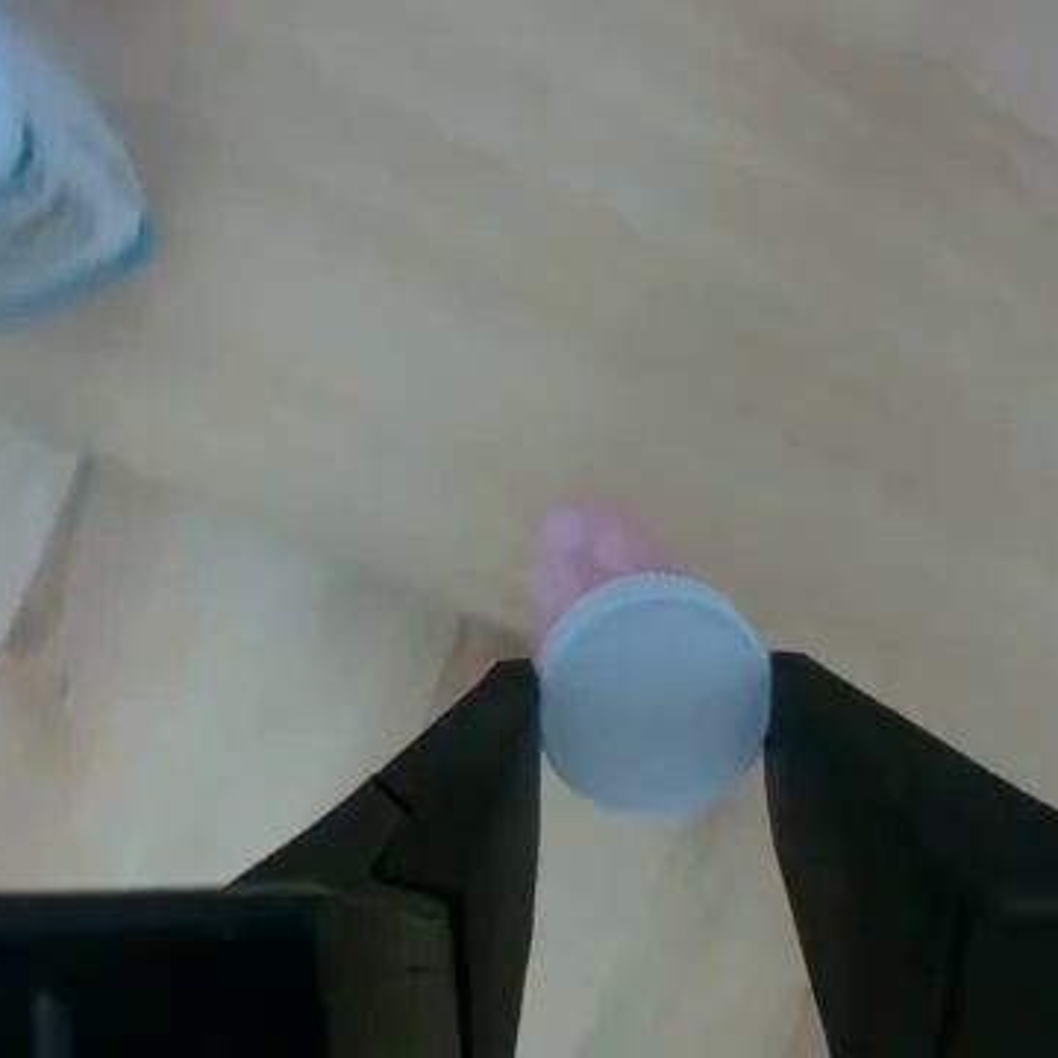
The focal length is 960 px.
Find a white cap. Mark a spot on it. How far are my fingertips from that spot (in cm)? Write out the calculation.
Where the fingertips would meet: pixel (644, 704), depth ≈ 11.0 cm
White cap: pixel (653, 656), depth ≈ 10.2 cm
Ahead = object depth - fingertip depth = 10.2 - 11.0 = -0.8 cm
Right of the fingertips ≈ 0.0 cm
Down from the fingertips ≈ -0.6 cm
Total distance = sqrt(ahead^2 + right^2 + down^2) = sqrt((-0.8)^2 + 0.0^2 + (-0.6)^2) = 1.0 cm
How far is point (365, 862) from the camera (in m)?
0.062
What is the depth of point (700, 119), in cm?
19.2
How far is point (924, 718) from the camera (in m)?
0.204
